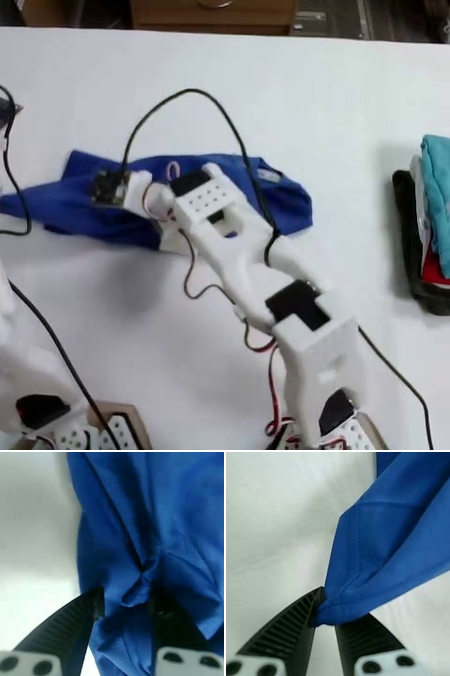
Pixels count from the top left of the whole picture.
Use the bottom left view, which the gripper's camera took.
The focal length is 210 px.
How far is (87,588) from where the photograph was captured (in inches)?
5.30

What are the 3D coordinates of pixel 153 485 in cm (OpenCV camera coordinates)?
(2.1, -4.1, 10.9)

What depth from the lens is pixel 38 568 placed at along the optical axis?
0.134 meters

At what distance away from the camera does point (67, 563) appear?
13.5 cm

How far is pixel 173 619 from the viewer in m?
0.099

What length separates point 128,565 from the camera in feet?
0.414

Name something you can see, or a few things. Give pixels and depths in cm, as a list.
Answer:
- blue shirt (185,522): 11.6 cm

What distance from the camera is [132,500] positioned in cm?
11.6

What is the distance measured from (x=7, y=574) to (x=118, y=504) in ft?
0.267

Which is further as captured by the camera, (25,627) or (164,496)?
(25,627)

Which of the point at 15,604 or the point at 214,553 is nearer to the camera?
the point at 214,553

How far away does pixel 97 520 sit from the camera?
0.121 metres

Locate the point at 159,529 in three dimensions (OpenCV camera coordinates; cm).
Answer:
(2.7, -2.0, 11.8)

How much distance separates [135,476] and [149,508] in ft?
0.059

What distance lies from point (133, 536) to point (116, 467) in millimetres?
38

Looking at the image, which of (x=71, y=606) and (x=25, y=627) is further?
(x=25, y=627)

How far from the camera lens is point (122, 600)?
0.133 metres

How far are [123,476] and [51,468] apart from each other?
3.9 cm
